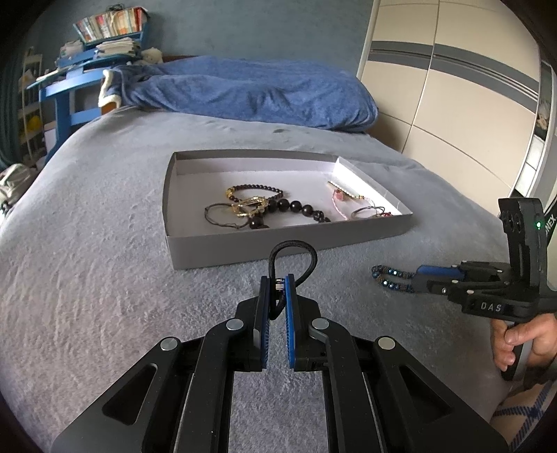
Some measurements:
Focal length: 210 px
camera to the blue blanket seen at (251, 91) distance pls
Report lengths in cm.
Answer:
81.2 centimetres
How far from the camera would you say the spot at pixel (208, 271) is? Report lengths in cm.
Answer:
16.5 centimetres
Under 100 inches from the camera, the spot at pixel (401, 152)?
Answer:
yep
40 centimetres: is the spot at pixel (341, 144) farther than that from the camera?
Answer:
yep
